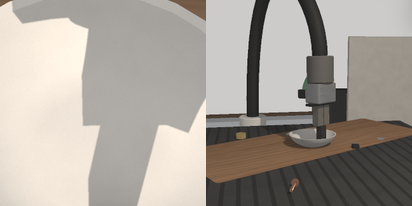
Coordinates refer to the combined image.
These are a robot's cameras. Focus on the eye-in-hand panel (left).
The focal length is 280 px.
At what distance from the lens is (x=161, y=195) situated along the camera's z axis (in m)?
0.116

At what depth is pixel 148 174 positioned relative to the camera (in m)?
0.115

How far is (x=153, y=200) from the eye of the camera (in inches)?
4.56

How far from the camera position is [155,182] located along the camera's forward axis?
0.378ft

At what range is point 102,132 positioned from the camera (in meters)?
0.113

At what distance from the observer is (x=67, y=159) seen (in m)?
0.115

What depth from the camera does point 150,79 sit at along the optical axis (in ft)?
0.356

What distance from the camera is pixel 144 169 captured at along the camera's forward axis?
115 mm

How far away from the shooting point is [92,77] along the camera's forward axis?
0.111 metres
